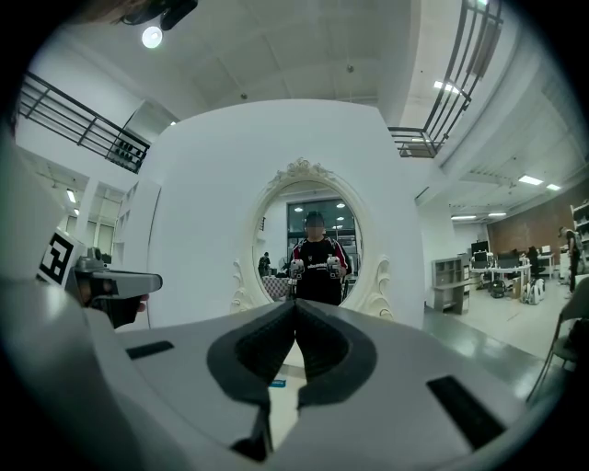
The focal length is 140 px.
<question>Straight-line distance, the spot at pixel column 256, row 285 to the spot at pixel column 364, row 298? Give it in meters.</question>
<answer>0.419 meters.</answer>
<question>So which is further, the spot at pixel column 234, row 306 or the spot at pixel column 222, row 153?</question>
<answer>The spot at pixel column 222, row 153.</answer>
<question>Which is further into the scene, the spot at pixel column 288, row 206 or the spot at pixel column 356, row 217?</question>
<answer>The spot at pixel column 288, row 206.</answer>
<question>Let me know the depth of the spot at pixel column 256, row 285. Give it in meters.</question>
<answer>0.551 meters.</answer>
